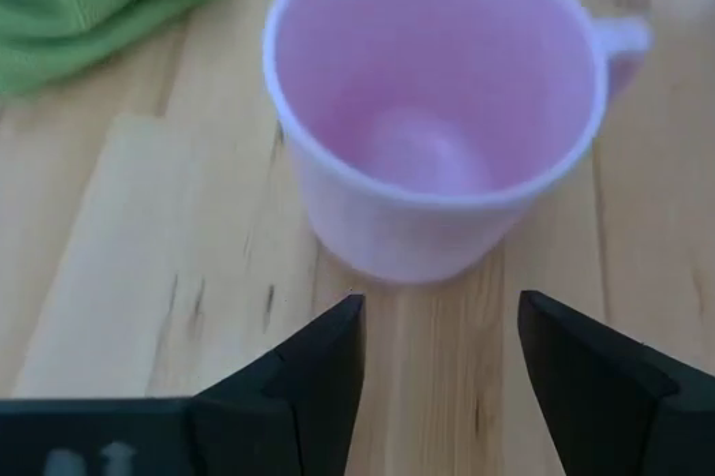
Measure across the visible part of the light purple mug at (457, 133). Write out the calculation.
True size ≈ 7.1 cm
Edge pixels: (285, 133), (595, 133)
Size in the image = 595 − 285 = 310 px
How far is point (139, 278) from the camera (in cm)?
17.0
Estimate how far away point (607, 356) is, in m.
0.070
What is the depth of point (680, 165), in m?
0.215
